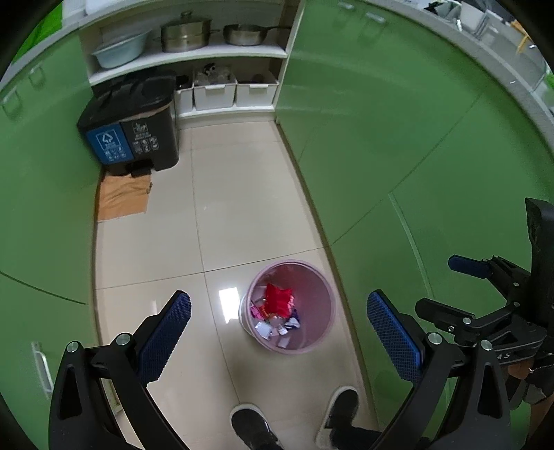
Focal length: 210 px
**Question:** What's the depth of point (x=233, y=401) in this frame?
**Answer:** 534 millimetres

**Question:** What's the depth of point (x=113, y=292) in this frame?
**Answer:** 587 millimetres

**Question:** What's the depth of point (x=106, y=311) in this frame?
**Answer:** 551 millimetres

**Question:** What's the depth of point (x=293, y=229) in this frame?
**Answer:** 834 millimetres

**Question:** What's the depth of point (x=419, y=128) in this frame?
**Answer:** 310 millimetres

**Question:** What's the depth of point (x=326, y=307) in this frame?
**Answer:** 482 millimetres

